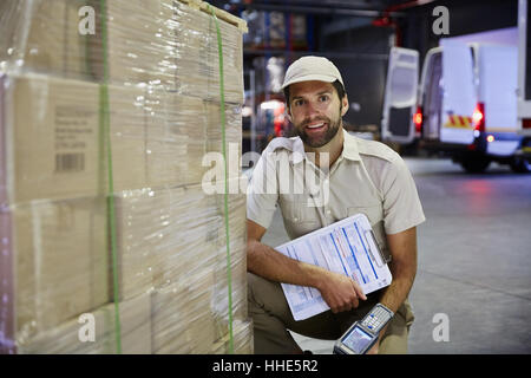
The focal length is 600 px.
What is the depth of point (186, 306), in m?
1.732
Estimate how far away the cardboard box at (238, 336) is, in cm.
201.0
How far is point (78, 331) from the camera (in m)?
1.470
